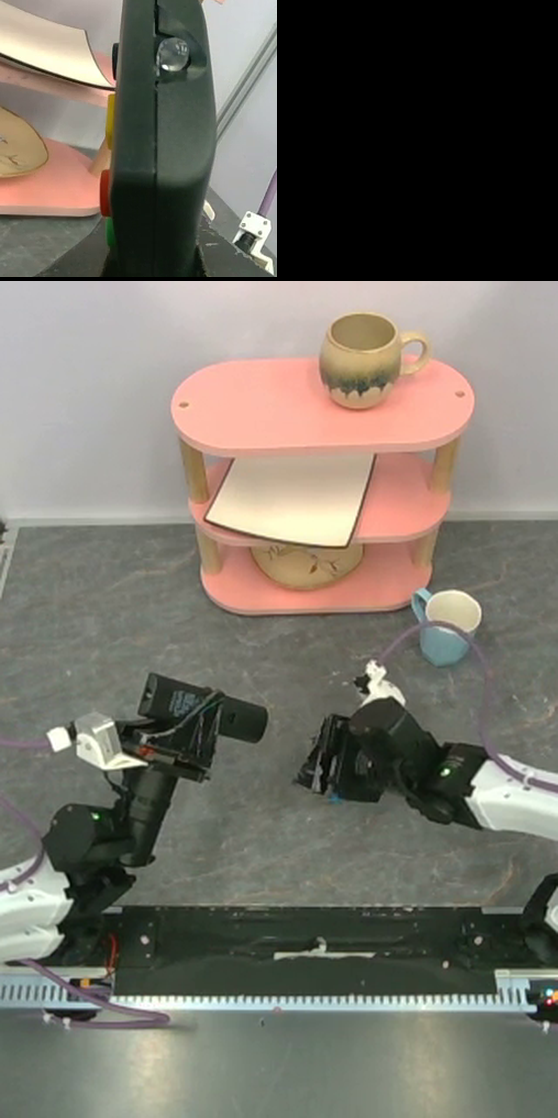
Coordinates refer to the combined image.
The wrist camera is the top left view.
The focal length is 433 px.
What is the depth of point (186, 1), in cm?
7.1
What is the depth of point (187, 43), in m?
0.066
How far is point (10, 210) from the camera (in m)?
0.518
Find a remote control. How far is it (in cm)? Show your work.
Position in the image: (158, 142)
Endpoints: (111, 176), (209, 181)
Size in the image = sqrt((209 - 111)^2 + (181 - 176)^2) = 98 px
Physical size ≈ 1.3 cm
Depth = focal length * physical size / size in the image = 433 * 1.3 / 98 = 5.7 cm
